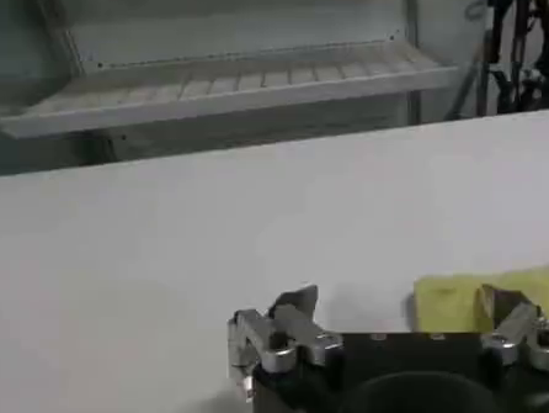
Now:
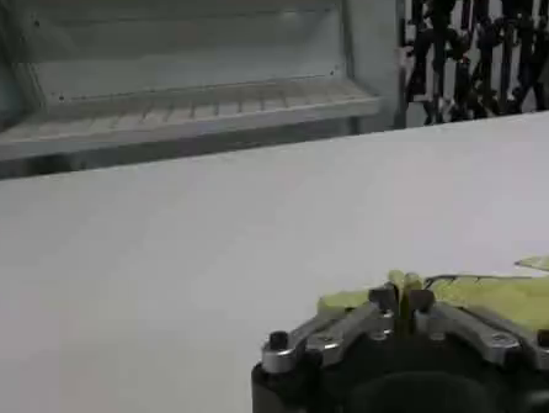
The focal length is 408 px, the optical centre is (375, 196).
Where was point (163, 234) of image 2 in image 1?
[192, 283]
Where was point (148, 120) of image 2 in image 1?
[188, 91]
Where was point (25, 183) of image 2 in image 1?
[29, 179]
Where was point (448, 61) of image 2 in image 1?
[535, 23]
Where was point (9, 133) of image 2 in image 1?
[43, 105]
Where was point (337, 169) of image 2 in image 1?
[434, 174]
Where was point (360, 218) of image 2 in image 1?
[491, 270]
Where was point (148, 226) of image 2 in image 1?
[172, 264]
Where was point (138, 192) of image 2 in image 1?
[164, 202]
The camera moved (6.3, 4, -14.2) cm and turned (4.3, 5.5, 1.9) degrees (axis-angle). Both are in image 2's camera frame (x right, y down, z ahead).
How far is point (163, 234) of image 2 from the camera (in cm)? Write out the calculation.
Same point in image 1: (192, 283)
Lens distortion: small
With the camera's turn undone = (192, 283) rotated by (-4.3, -5.5, -1.9) degrees = (142, 328)
Disparity in y = 328 - 234 = 94 px
Pixels from centre = 328 - 196 = 132 px
Depth = (focal length * move down - pixels from centre * move ahead) / disparity = (408 * 4 - 132 * (-14.2)) / 94 = (1632 - (-1874.4)) / 94 = 3506.4 / 94 = 37.3 cm
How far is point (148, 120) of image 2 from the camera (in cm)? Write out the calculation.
Same point in image 1: (188, 91)
Lens distortion: small
With the camera's turn undone = (188, 91) rotated by (-4.3, -5.5, -1.9) degrees = (139, 126)
Disparity in x = 139 - 148 = -9 px, too small to triangulate
Depth: about 97.2 cm
